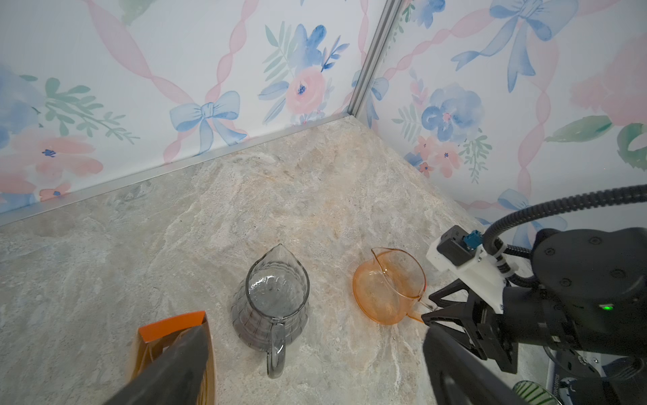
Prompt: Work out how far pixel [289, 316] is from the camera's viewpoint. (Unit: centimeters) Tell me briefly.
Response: Roughly 25.9 cm from the viewpoint.

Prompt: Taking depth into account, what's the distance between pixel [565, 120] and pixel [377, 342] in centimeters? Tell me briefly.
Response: Straight line: 57.5 cm.

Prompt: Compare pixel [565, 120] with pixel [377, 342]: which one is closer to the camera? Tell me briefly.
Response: Pixel [377, 342] sits closer.

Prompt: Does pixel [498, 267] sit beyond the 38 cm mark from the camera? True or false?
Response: False.

